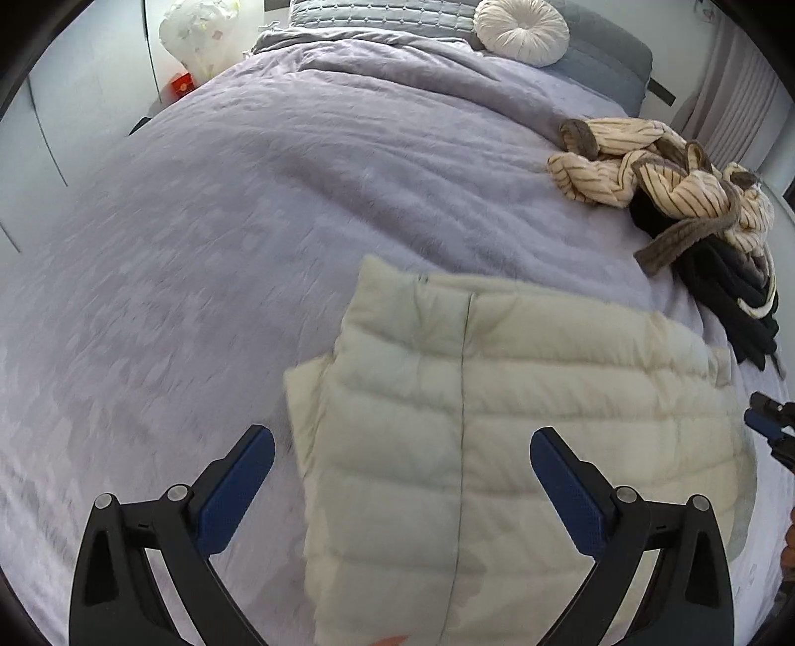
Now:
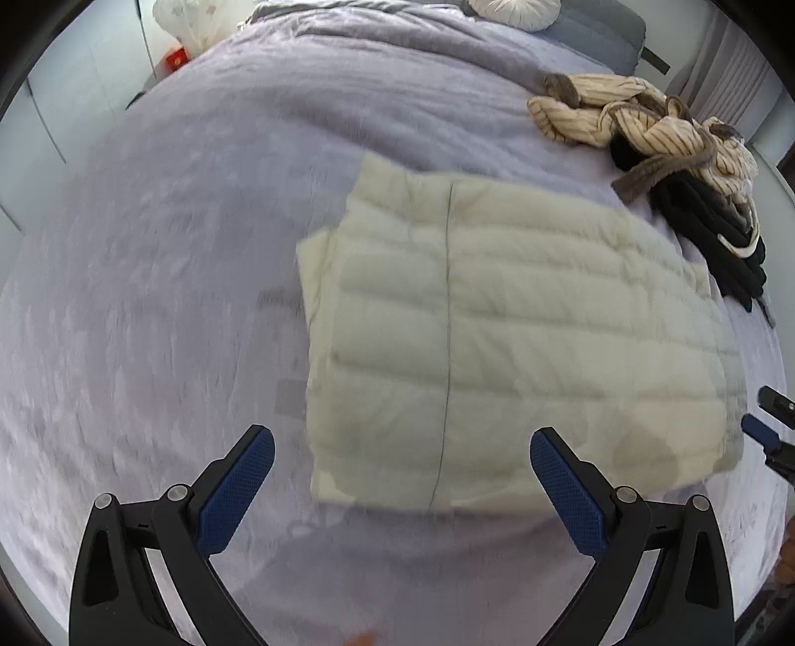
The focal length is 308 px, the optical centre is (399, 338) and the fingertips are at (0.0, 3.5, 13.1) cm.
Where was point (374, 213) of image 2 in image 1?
[377, 345]
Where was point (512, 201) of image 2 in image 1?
[540, 325]
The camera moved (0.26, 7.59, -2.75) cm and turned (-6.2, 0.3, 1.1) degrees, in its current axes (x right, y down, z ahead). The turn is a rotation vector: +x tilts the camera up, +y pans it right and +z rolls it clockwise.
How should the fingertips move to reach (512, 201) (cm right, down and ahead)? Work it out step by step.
In image 1: (540, 325)
Lens distortion: too large to triangulate
Estimated depth ~ 21.3 cm
Right of the camera ~ 8.8 cm
Down from the camera ~ -10.8 cm
From the fingertips = (right, down, depth) - fingertips = (8.8, -10.8, 21.3) - (0.0, 3.5, 13.1) = (8.8, -14.3, 8.2) cm
Would closing now pinch that exact spot? no
